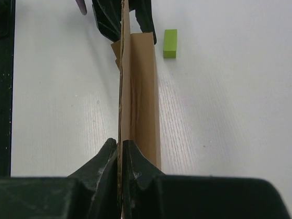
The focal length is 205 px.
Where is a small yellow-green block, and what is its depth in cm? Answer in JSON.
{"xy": [170, 44], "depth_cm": 39.2}
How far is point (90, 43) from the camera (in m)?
0.465
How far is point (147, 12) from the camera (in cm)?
31.4
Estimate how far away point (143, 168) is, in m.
0.089
